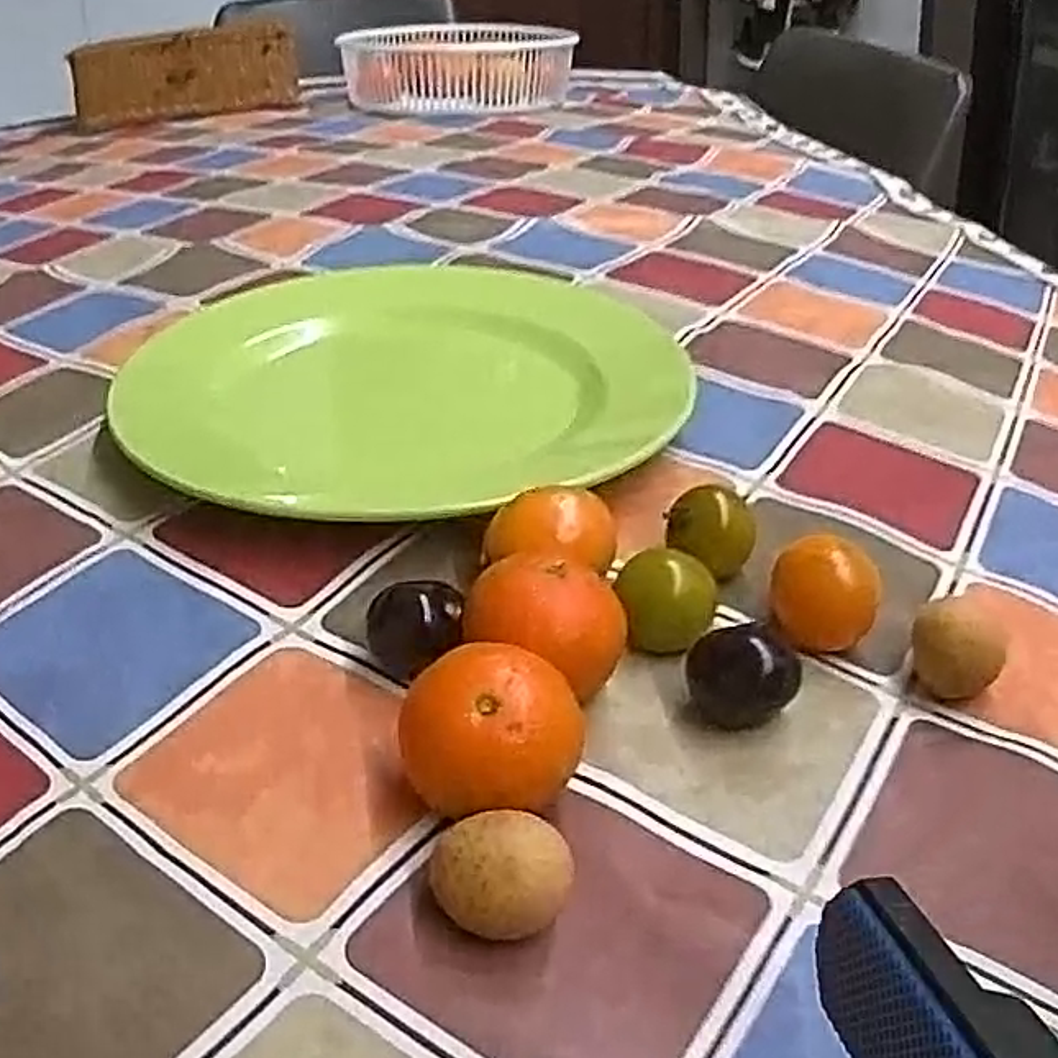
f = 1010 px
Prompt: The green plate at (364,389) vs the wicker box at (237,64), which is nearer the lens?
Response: the green plate

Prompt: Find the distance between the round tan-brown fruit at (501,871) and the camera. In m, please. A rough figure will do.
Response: 0.19 m

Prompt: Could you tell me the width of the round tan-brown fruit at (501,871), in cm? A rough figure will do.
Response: 3 cm

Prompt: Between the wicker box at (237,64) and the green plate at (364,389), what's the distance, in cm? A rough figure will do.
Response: 80 cm

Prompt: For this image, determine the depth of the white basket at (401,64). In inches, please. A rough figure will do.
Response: 37 in

